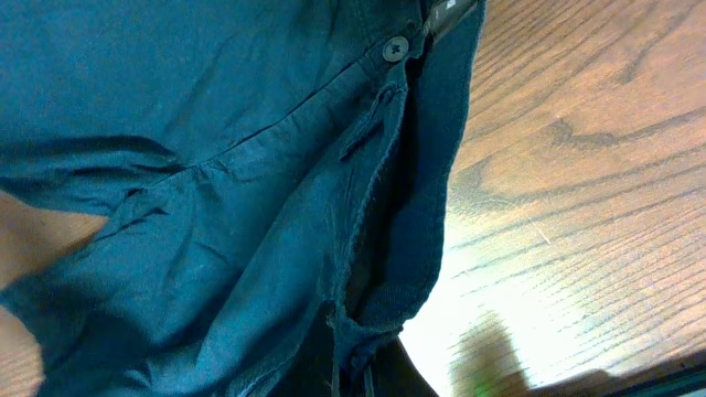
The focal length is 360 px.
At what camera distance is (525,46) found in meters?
0.246

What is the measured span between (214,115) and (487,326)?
0.279 meters

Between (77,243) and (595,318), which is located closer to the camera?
(595,318)

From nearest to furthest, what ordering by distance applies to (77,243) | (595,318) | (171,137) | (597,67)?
1. (597,67)
2. (595,318)
3. (171,137)
4. (77,243)

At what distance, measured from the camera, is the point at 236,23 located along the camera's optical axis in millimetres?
277

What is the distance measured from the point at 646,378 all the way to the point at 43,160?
53.3 centimetres

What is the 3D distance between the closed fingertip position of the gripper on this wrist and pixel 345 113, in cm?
20.9

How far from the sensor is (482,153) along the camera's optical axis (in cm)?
26.3

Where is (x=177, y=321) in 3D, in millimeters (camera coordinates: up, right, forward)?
(-117, -162, 334)

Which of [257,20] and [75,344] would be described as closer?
[257,20]

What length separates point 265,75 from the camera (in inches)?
11.09

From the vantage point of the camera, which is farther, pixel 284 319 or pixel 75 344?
pixel 75 344

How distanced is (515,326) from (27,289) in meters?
0.464

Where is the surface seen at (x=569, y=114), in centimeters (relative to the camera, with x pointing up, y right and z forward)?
(5.8, 15.4, 24.8)

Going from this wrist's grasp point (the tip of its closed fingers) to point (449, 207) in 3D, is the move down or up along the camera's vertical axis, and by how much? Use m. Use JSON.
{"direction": "up", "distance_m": 0.026}

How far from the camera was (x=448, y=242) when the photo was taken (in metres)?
0.278

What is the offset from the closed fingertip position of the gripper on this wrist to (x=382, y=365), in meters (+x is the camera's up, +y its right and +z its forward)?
(0.005, 0.006, -0.032)

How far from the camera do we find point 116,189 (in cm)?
31.6

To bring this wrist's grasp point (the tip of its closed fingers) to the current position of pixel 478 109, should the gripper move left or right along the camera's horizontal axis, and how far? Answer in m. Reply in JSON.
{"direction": "right", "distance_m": 0.093}

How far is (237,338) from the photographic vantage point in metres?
0.315

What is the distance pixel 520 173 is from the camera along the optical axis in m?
0.260

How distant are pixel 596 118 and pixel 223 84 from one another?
10.96 inches

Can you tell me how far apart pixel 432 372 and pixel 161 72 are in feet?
1.104

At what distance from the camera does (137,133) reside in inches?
12.13

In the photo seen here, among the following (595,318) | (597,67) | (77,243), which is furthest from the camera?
(77,243)

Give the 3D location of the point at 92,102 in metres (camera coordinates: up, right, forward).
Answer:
(0.082, -0.223, 0.307)

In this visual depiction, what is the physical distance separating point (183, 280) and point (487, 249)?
0.264 meters
